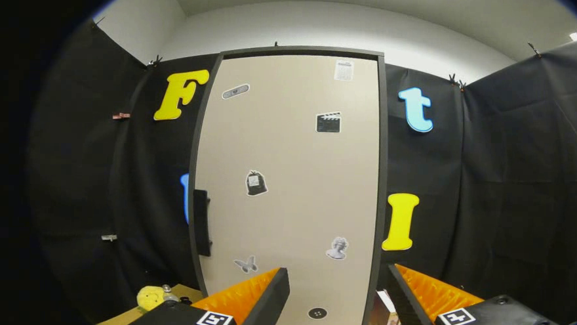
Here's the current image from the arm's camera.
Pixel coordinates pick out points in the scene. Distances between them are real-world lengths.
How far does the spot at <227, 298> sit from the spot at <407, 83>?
117.3 centimetres
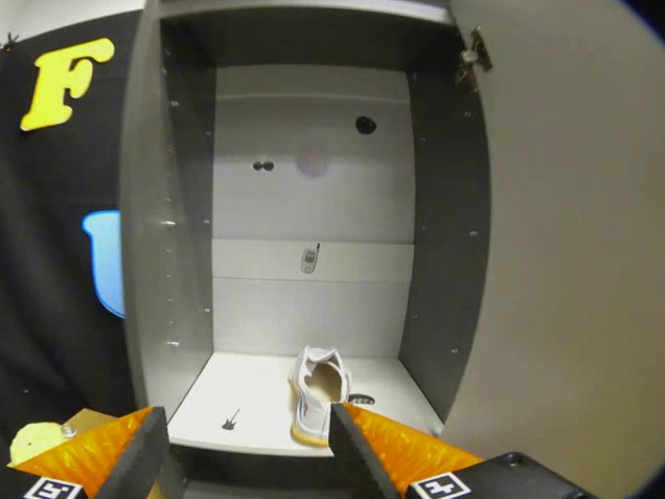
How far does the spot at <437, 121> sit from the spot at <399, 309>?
37.0 centimetres
